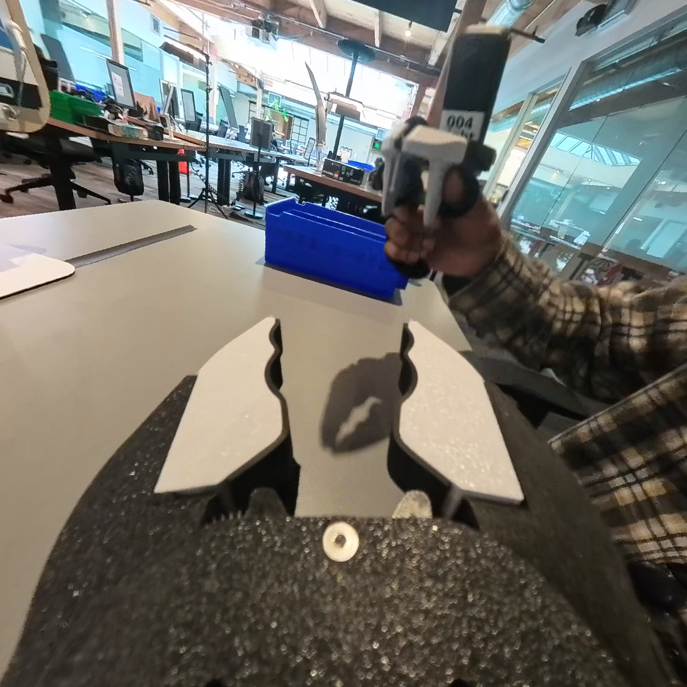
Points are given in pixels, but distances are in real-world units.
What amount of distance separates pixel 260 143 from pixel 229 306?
13.421 feet

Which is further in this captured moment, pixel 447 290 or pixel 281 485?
pixel 447 290

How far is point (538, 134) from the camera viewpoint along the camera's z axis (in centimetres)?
338.1

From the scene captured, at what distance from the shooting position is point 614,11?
101.97 inches

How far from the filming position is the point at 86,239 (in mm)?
447

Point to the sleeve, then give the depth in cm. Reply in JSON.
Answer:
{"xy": [557, 327], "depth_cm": 34.8}

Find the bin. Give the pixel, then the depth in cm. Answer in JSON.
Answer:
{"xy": [327, 249], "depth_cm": 54.1}

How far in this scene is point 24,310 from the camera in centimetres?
28.4

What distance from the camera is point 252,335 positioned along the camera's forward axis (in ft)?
0.361

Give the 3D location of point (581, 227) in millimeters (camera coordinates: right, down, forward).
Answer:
(2082, -1015, 2520)

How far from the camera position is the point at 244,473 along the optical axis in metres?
0.064

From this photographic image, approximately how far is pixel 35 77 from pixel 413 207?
0.436 meters

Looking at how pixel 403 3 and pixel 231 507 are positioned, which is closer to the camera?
pixel 231 507

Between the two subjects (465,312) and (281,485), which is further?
(465,312)

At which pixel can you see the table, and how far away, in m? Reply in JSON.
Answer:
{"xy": [111, 334], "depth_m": 0.289}

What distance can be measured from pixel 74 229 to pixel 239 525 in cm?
62.5

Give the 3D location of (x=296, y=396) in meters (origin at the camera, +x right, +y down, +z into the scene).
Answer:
(-0.046, 0.052, 0.285)

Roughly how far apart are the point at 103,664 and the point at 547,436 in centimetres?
68.7

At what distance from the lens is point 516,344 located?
14.41 inches

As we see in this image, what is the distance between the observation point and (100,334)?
0.285 metres
